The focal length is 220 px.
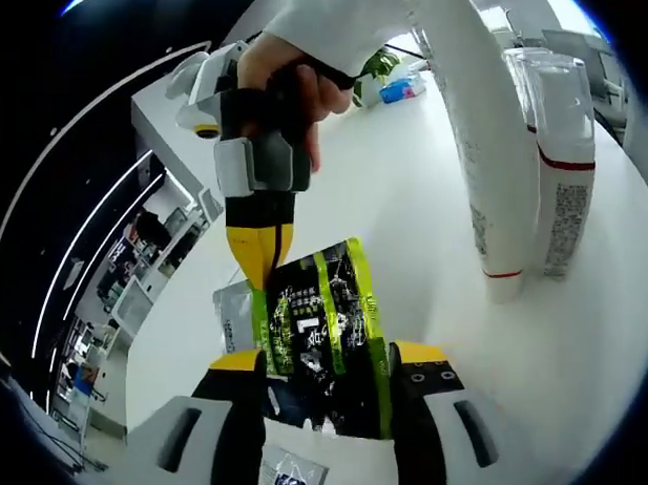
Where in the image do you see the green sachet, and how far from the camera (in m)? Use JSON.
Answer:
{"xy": [319, 339], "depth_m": 0.115}

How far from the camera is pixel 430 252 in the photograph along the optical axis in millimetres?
162

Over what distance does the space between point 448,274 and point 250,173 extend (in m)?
0.14

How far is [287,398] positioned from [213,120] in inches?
7.78

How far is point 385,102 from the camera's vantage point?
2.077 ft

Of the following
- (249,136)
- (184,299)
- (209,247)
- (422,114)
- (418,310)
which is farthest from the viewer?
(209,247)

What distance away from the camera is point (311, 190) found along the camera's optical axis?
1.344 ft

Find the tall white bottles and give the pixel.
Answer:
[478, 150]

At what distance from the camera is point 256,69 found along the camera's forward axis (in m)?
0.10

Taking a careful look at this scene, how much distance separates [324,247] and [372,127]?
406mm

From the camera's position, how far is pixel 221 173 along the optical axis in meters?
0.11

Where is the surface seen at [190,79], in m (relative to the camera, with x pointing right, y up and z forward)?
(-0.096, 0.118, 0.105)

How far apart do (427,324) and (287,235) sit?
0.11 metres

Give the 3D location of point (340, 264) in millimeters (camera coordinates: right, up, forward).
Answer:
(9, -12, 123)

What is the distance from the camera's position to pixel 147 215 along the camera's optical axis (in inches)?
106.77

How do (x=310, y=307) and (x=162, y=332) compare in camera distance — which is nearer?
(x=310, y=307)

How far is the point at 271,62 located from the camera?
98 millimetres

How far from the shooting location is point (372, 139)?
43.0cm

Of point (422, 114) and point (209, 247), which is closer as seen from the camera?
point (422, 114)
